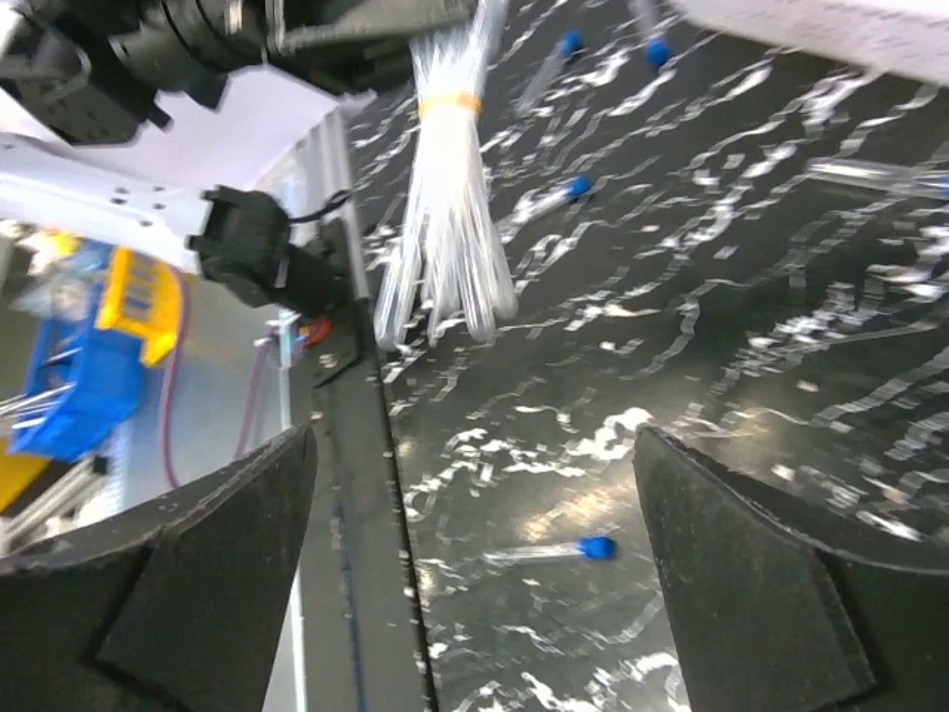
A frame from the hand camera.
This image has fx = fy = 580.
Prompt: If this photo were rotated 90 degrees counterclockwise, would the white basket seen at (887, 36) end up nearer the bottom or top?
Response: Top

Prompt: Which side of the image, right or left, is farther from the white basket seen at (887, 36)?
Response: Left

